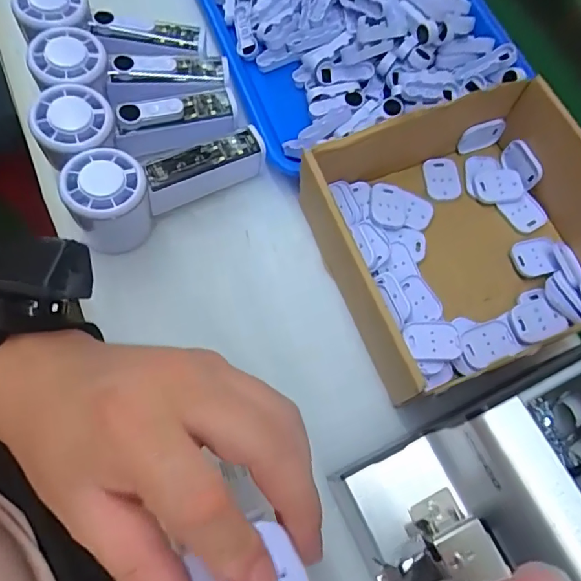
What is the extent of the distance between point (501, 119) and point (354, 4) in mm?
168

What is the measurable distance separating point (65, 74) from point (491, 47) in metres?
0.365

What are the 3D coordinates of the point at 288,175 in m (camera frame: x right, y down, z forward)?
(-0.001, -0.091, 0.388)

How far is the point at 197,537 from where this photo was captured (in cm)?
15.4

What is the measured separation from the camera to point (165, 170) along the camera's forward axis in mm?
365

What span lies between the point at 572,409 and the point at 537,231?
16.4cm

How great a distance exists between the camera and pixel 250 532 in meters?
0.164

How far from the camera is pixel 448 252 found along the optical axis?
67.1 centimetres

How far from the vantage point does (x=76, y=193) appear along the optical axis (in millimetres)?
330

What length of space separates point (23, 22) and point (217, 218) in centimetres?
21.5

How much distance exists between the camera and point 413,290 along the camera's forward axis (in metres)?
0.367

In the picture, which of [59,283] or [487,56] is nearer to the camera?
[59,283]

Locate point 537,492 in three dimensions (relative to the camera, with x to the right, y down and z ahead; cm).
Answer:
(10.3, 8.4, 20.5)

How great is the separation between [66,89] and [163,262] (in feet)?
0.470

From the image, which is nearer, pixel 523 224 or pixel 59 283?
pixel 59 283

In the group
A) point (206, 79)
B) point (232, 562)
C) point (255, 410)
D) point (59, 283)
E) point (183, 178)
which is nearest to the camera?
point (232, 562)

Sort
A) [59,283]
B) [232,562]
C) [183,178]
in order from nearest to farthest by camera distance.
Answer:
[232,562], [59,283], [183,178]

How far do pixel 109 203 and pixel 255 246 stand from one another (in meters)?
0.116

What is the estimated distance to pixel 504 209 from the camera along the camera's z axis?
1.324 feet

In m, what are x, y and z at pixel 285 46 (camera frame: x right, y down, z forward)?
(-0.004, -0.222, 0.447)

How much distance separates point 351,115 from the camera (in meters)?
0.421

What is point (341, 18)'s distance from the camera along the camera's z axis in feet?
1.461

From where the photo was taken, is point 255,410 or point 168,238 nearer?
point 255,410
